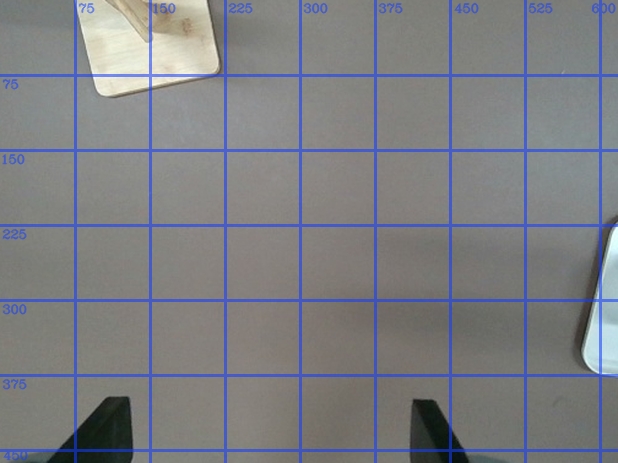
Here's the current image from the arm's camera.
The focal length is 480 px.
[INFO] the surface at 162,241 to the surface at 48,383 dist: 0.273 m.
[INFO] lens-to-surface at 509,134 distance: 0.608 m.
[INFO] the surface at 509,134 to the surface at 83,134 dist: 0.548 m.
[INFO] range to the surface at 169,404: 0.666 m.
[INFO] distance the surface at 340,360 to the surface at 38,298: 0.428 m.
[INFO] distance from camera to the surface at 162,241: 0.634 m.
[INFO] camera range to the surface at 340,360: 0.654 m.
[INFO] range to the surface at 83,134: 0.616 m.
